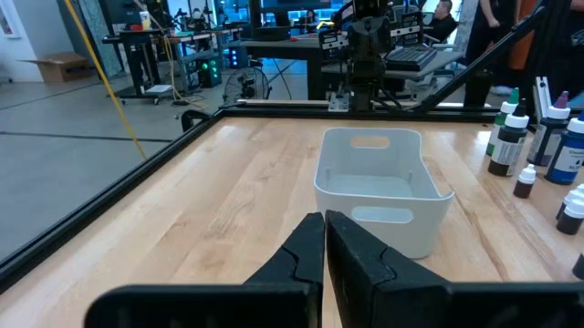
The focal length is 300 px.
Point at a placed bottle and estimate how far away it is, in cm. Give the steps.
Location: (512, 131)
Opposite edges: (500, 175), (522, 99)
Span in pixels = sqrt((522 - 500)^2 + (175 - 99)^2) = 79 px
Actual span ≈ 12.0 cm
Distance = focal length * actual span / span in pixels = 300 * 12.0 / 79 = 45.6 cm
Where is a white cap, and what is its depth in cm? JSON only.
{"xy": [527, 173], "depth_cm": 40.6}
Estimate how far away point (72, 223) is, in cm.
37.2
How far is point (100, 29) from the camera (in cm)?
417.8
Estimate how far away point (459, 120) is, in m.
0.71
